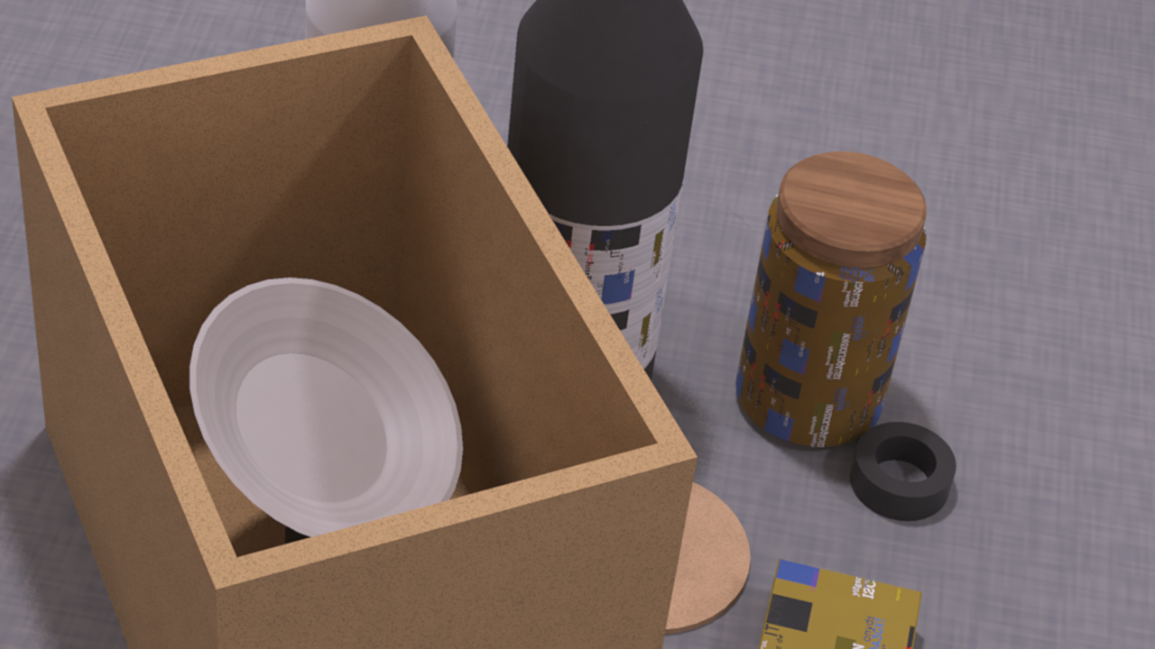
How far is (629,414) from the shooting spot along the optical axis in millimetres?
981

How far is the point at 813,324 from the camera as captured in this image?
1198 millimetres

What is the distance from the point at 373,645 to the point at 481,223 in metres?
0.232

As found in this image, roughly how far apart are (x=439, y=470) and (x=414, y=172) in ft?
0.508

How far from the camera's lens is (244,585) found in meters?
0.893

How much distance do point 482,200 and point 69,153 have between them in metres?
0.191

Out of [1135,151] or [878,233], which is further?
[1135,151]

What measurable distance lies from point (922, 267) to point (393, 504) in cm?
40.8

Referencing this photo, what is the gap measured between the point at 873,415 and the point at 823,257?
127 mm

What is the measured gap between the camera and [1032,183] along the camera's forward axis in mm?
1436

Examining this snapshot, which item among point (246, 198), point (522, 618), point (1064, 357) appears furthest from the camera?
point (1064, 357)

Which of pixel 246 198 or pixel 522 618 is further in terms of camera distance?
pixel 246 198

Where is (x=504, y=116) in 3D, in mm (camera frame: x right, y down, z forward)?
(-44, -125, 1437)

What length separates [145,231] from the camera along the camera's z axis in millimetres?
1148

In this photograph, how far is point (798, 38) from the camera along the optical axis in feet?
4.976

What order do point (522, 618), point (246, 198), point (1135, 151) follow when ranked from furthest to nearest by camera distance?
1. point (1135, 151)
2. point (246, 198)
3. point (522, 618)

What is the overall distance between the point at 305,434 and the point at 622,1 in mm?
248

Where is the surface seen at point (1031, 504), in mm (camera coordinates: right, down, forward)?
(238, 94, 1251)

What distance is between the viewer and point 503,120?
1.434 metres

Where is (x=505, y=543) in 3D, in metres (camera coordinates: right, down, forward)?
(-0.028, 0.086, 0.943)

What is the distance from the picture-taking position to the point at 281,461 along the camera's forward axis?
109.3 centimetres

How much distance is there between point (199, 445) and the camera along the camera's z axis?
1.226 meters
